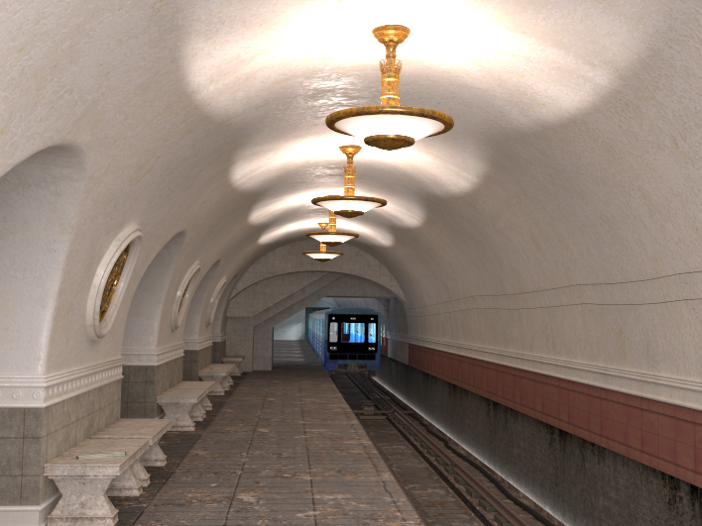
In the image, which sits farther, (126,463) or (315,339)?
(315,339)

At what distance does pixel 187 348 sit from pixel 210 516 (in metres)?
11.7

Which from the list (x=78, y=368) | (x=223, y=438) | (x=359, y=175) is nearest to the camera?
(x=78, y=368)

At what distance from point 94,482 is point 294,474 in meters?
2.85

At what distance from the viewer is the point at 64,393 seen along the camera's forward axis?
790 cm

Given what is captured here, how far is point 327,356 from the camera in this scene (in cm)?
3340

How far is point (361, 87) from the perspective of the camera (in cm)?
867

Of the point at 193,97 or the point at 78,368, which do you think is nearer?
the point at 193,97

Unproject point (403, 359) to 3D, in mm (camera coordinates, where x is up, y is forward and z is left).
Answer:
(-3086, 28204, -1675)

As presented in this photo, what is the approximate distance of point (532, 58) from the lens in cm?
690

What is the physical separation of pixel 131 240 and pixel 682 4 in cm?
560

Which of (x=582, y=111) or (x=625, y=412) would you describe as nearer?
(x=582, y=111)

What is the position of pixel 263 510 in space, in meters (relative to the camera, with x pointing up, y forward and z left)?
(-2.22, 7.92, 0.78)

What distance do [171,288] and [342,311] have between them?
20.2 meters

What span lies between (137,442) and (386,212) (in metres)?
9.64

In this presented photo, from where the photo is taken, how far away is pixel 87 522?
287 inches

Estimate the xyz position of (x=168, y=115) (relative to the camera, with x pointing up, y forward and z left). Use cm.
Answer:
(118, 709, 146)

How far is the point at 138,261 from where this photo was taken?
10.1m

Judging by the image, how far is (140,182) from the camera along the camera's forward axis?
808cm

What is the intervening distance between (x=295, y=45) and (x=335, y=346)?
26877 millimetres

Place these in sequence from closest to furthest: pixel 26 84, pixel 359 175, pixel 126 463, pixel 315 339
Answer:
pixel 26 84 < pixel 126 463 < pixel 359 175 < pixel 315 339

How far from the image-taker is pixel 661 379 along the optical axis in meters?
8.40

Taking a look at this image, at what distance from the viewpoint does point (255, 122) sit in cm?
911
